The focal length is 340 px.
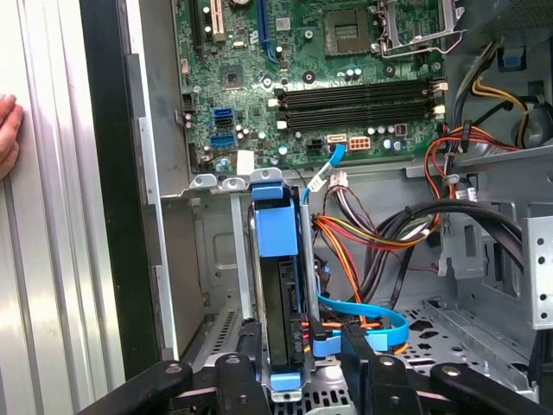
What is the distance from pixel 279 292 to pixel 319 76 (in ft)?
0.725

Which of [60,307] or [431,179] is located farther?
[60,307]

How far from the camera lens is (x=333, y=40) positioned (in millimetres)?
323

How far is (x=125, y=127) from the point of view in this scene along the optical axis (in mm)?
171

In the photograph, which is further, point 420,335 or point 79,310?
point 79,310

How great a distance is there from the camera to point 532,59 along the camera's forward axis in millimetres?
331

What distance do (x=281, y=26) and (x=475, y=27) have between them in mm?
169

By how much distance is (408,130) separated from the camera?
326mm

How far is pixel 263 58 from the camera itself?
326mm

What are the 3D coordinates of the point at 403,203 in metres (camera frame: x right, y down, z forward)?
(0.128, -0.008, 0.344)

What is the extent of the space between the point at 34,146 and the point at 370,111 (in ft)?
1.111

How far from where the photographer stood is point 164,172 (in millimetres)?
269

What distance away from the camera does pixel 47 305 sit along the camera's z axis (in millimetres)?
355

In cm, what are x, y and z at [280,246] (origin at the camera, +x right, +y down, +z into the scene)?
(0.2, 1.9, 19.0)

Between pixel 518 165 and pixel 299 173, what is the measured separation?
176 mm

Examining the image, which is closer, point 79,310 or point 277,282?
point 277,282

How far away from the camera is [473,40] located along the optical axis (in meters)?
0.304
